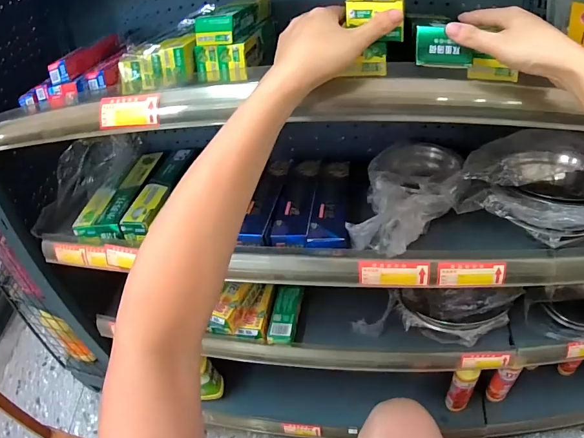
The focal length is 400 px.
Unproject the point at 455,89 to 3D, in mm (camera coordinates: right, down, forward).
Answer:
(176, -145, 396)

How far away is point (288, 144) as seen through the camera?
0.72 m

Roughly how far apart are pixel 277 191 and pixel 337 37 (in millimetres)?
339

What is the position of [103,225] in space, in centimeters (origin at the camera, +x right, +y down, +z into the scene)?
(-33.7, 1.3, 64.6)

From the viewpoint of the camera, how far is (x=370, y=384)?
0.87 m

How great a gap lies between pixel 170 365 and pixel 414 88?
1.196 feet

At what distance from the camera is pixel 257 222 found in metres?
0.58

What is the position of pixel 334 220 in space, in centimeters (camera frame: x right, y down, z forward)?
(6.0, 0.2, 55.7)

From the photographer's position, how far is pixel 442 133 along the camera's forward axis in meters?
0.62

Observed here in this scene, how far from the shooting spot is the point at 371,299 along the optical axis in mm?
740

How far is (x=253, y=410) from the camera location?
97.6cm

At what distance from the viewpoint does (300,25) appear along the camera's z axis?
0.33 m

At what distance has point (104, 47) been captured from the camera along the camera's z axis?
56.8cm

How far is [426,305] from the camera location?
2.267 feet
